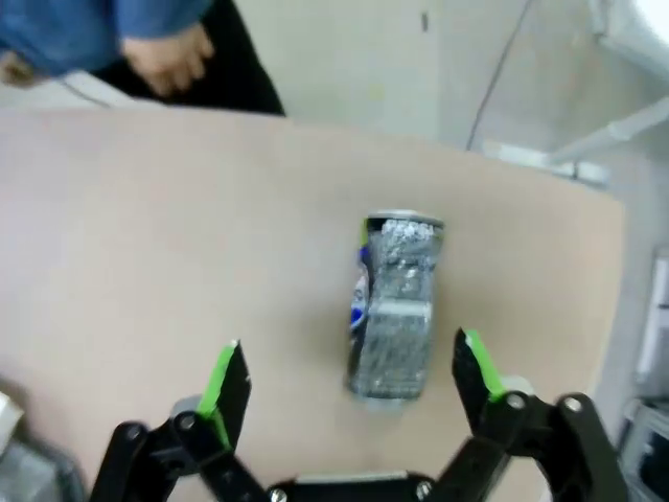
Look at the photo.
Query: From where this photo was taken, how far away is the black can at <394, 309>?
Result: about 21.1 centimeters
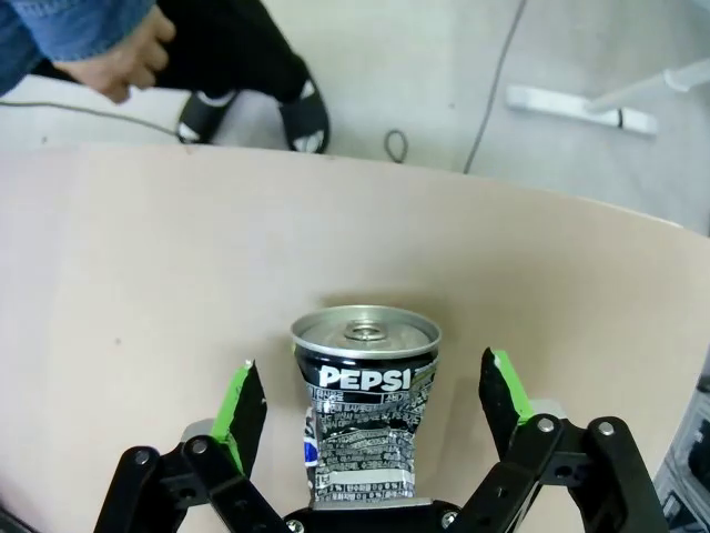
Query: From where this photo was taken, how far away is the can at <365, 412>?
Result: about 12.7 centimeters
